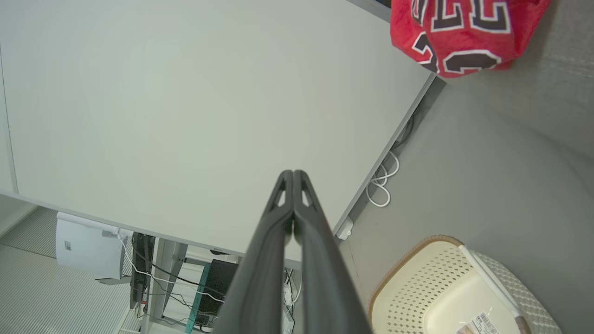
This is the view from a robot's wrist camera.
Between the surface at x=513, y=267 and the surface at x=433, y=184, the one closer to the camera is the surface at x=513, y=267.
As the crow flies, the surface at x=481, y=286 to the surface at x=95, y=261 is 129.1 centimeters.
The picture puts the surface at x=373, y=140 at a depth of 75.8 centimeters.
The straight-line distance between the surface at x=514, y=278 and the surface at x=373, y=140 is 49.7 centimeters.
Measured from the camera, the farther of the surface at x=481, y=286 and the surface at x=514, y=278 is the surface at x=481, y=286.
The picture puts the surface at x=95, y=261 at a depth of 90.5 centimeters.
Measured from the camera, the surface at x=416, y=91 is 68.9 centimeters away.
